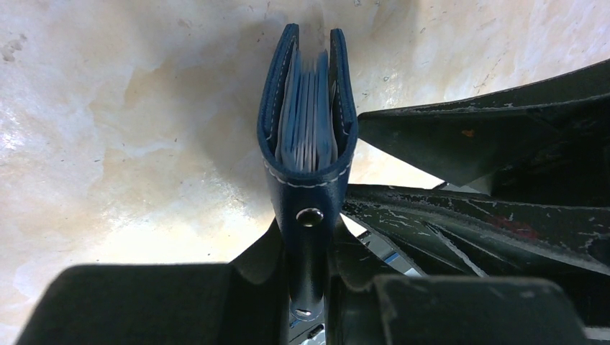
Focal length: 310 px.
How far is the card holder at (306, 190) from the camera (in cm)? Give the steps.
True size ≈ 1.9 cm
Edge pixels: (264, 168), (348, 177)
Size in pixels = √((348 − 264)² + (177 − 168)²) = 84 px
Depth = focal length × true size / size in pixels = 310 × 1.9 / 84 = 7.0 cm
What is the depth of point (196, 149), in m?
0.130
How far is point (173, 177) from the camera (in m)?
0.132
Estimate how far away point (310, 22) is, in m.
0.122
